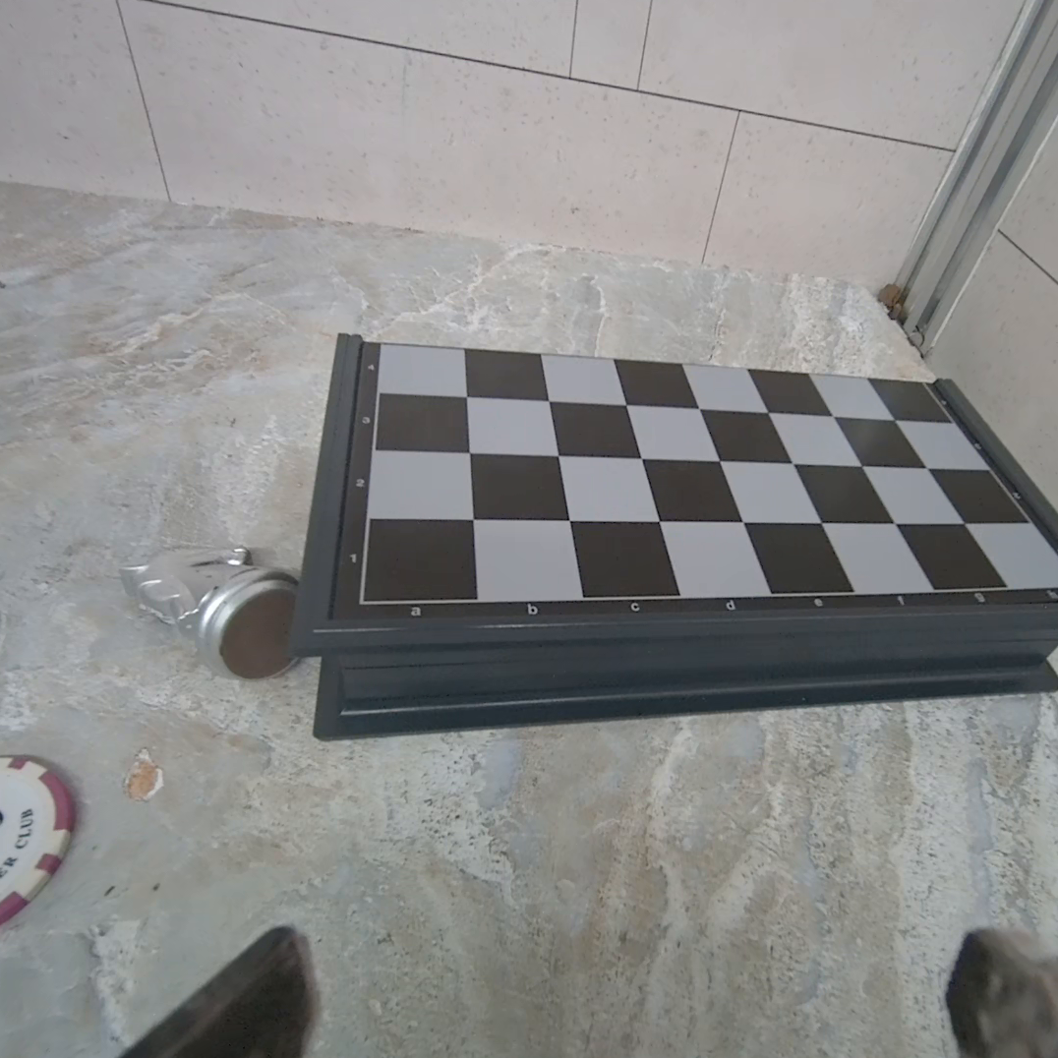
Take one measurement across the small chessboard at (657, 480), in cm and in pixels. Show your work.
Actual size ≈ 23.0 cm
Endpoints: (342, 480), (1005, 480)
Size in the image = 1005 − 342 = 663 px
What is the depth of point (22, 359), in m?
0.250
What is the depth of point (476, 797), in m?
0.177
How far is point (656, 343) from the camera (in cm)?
33.9
